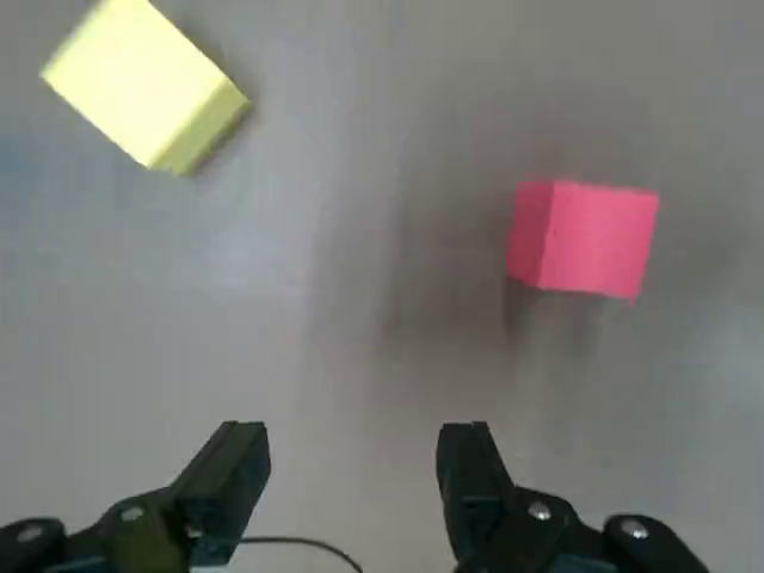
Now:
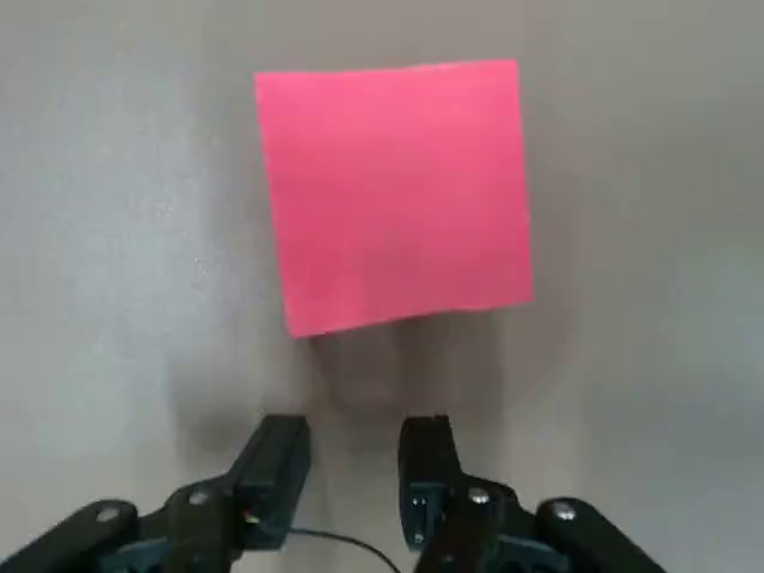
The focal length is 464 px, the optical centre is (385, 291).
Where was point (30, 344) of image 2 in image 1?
[378, 262]
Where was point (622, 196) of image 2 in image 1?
[689, 255]
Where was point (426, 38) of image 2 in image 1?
[607, 152]
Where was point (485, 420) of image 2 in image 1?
[582, 358]
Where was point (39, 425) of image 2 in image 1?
[370, 302]
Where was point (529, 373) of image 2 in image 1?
[612, 338]
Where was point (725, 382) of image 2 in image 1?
[722, 374]
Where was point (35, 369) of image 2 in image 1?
[376, 275]
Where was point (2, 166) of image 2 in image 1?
[392, 175]
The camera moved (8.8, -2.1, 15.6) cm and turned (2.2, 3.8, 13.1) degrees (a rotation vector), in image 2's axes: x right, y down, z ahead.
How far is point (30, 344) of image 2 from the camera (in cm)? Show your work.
In image 1: (378, 262)
Lens distortion: small
Corrected for the turn = (378, 262) rotated by (-2.2, -3.8, -13.1) degrees = (343, 285)
Disparity in x = 343 − 30 = 313 px
Pixels from centre = 343 − 385 = -42 px
Depth = (focal length × move right − pixels from centre × move ahead) ÷ disparity = (464 × 8.8 − (-42) × 15.6) ÷ 313 = (4083.2 − (-655.2)) ÷ 313 = 4738.4 ÷ 313 = 15.1 cm
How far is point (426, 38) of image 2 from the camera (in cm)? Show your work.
In image 1: (607, 152)
Lens distortion: small
Corrected for the turn = (607, 152) rotated by (-2.2, -3.8, -13.1) degrees = (535, 133)
Disparity in x = 535 − 426 = 109 px
Pixels from centre = 535 − 385 = 150 px
Depth = (focal length × move right − pixels from centre × move ahead) ÷ disparity = (464 × 8.8 − 150 × 15.6) ÷ 109 = (4083.2 − 2340) ÷ 109 = 1743.2 ÷ 109 = 16.0 cm
